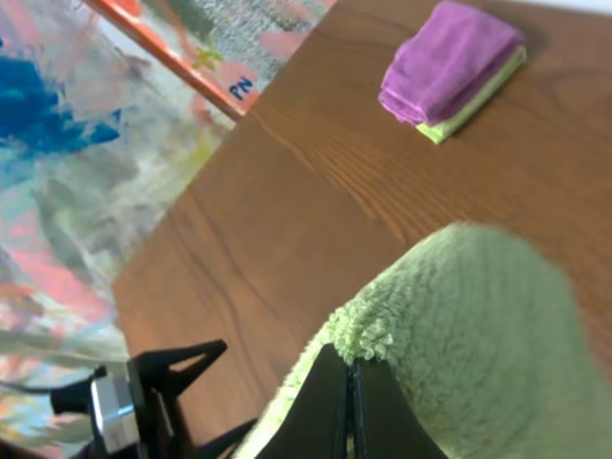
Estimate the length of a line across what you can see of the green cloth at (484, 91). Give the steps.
Physical size ~ 15.1 cm
Edges: (426, 136), (526, 59)
Size in the image = sqrt((526 - 426)**2 + (136 - 59)**2) = 126 px
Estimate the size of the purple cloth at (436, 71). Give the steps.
Physical size ~ 15.7 cm
Edges: (397, 116), (487, 15)
Size in the image = sqrt((487 - 397)**2 + (116 - 15)**2) = 135 px
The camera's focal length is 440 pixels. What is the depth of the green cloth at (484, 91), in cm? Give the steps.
Distance = focal length * physical size / size in the image = 440 * 15.1 / 126 = 52.7 cm
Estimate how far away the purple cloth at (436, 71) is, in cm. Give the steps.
Distance = focal length * physical size / size in the image = 440 * 15.7 / 135 = 51.2 cm
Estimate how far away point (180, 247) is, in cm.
81.7
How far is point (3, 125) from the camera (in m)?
0.91
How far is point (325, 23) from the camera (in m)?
0.87
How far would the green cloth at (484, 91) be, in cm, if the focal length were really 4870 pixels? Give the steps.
Distance = focal length * physical size / size in the image = 4870 * 15.1 / 126 = 583.6 cm
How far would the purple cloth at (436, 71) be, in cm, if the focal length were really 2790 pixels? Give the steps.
Distance = focal length * physical size / size in the image = 2790 * 15.7 / 135 = 324.5 cm
